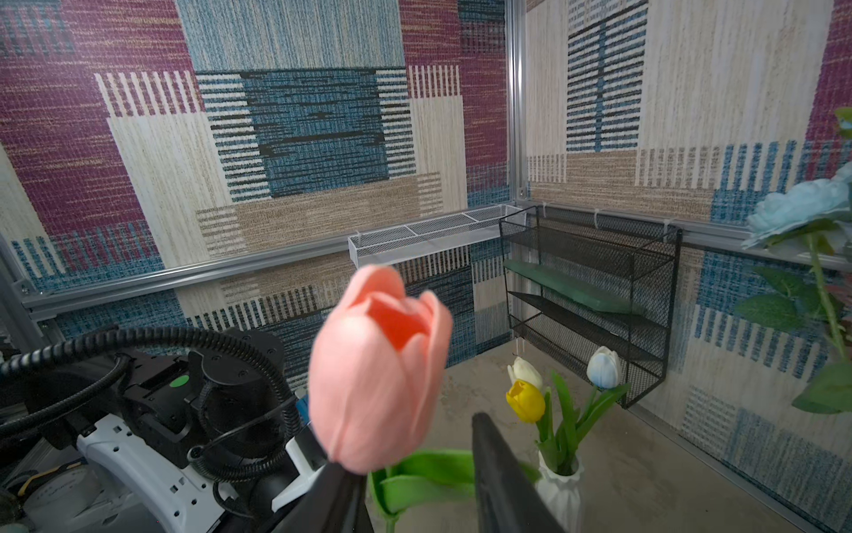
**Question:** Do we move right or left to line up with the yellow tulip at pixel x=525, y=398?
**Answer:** Right

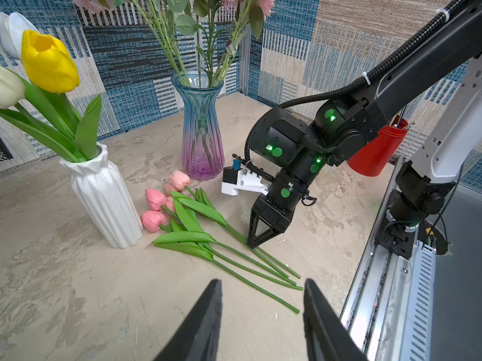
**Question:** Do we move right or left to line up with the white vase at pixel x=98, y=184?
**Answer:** Left

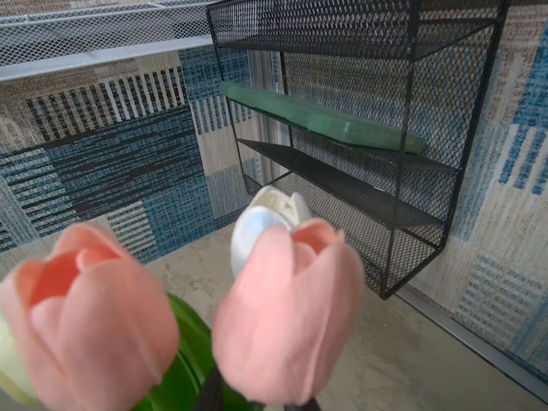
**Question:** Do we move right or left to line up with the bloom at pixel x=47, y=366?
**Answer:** Left

